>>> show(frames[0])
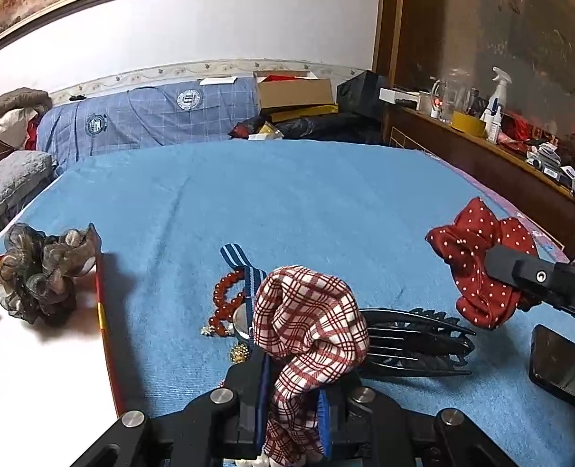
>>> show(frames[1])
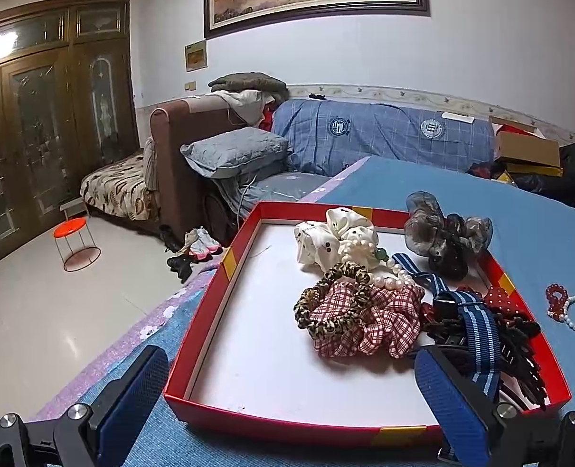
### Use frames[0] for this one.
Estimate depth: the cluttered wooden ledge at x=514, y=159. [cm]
Approximately 53.4 centimetres

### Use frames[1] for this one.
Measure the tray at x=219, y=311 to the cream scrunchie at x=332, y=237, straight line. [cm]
Approximately 11.2 centimetres

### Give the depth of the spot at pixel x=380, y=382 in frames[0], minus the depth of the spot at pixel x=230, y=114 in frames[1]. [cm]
-163.8 centimetres

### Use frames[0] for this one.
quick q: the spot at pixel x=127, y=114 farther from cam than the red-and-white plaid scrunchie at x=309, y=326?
Yes

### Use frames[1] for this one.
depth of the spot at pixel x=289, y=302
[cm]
Approximately 23.8 centimetres

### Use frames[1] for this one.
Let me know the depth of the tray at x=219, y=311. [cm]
Approximately 22.3 centimetres

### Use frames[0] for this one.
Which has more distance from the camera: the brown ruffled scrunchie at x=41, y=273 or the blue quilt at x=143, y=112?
The blue quilt

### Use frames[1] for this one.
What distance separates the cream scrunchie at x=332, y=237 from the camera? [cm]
Approximately 24.5 centimetres

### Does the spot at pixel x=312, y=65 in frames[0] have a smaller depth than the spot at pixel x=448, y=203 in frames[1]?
No

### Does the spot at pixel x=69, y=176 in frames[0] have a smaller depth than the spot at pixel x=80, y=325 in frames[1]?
Yes

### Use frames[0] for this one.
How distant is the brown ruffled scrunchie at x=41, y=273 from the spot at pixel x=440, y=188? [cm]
Approximately 56.5 centimetres

